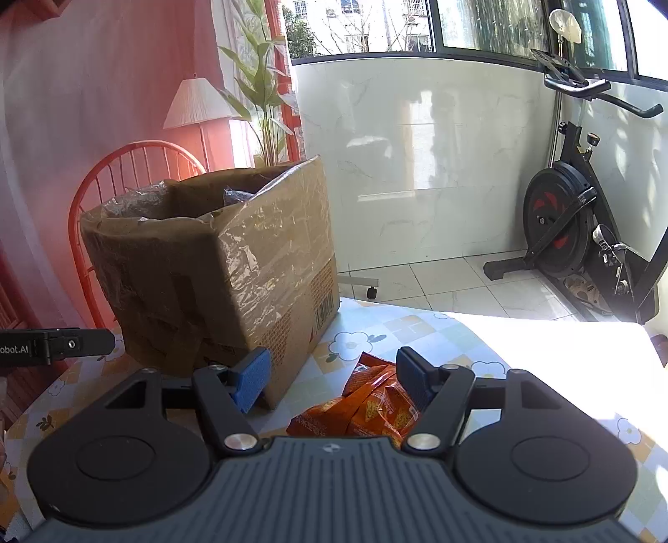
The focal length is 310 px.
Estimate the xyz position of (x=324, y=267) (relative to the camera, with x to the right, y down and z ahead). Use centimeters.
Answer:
(-0.8, -1.1, 39.7)

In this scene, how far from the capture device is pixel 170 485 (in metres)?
0.040

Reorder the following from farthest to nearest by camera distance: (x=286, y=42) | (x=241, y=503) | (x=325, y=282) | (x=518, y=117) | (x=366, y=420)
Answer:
1. (x=518, y=117)
2. (x=286, y=42)
3. (x=325, y=282)
4. (x=366, y=420)
5. (x=241, y=503)

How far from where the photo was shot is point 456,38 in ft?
3.531

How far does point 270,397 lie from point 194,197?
334mm

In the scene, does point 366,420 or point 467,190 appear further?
point 467,190

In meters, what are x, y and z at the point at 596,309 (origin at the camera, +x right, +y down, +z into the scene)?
(1.127, 0.143, 0.955)

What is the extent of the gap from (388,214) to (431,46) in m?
0.862

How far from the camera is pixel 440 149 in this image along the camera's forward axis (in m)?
1.256

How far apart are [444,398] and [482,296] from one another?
1.312m

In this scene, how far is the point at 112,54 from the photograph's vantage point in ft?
1.271

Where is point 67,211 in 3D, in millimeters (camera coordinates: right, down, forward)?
(-476, -116, 405)

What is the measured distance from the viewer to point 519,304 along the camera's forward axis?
113.6cm

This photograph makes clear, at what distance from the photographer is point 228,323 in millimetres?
260

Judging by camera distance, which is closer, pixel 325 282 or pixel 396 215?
pixel 325 282

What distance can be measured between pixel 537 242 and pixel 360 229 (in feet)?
2.759

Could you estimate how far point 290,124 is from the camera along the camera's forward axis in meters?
1.016

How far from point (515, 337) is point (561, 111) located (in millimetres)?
1466

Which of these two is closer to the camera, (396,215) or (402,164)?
(402,164)

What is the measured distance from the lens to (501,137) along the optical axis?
3.980 feet

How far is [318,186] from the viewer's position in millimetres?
353

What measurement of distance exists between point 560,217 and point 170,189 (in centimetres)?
130.3

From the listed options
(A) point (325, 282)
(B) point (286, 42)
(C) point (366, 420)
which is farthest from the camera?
(B) point (286, 42)
